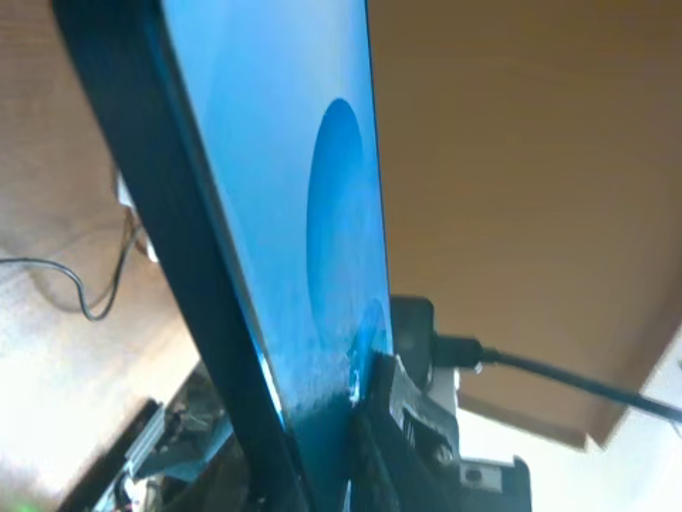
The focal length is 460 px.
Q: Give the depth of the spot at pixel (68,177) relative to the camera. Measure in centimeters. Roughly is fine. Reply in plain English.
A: The spot at pixel (68,177) is at a depth of 38 centimeters.
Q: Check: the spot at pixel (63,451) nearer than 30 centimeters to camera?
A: no
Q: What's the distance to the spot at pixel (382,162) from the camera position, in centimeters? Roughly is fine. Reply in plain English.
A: The spot at pixel (382,162) has a depth from the camera of 79 centimeters.
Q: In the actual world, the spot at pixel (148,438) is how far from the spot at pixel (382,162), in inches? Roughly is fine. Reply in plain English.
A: Taking depth into account, the spot at pixel (148,438) and the spot at pixel (382,162) are 22 inches apart.
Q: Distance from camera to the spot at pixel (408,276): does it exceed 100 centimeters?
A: no
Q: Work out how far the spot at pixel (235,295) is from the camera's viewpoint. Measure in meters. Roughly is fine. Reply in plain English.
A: Measured from the camera, the spot at pixel (235,295) is 0.06 meters away.
